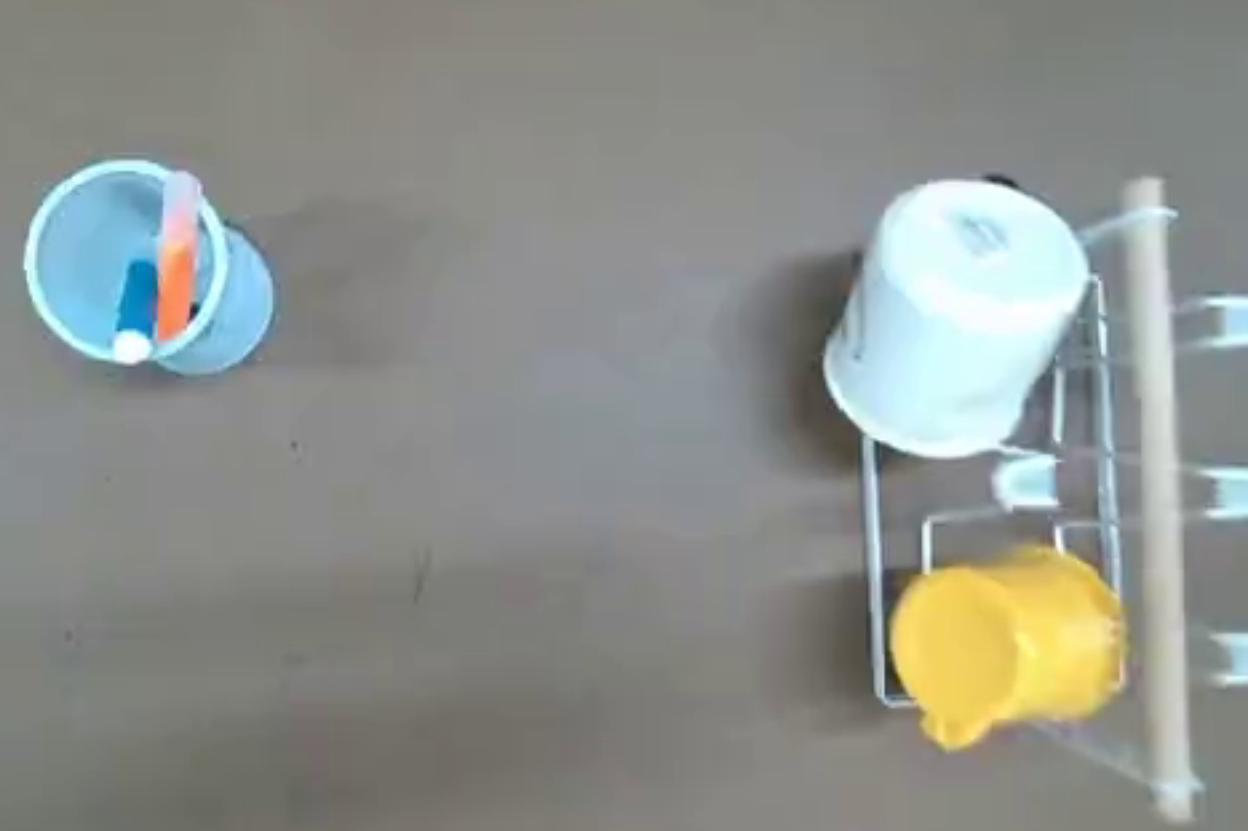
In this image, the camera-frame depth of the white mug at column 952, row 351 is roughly 418 millimeters.
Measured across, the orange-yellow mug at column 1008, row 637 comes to 66 millimeters.
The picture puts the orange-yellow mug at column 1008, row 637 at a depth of 410 millimeters.
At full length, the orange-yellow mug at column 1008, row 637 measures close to 98 millimeters.
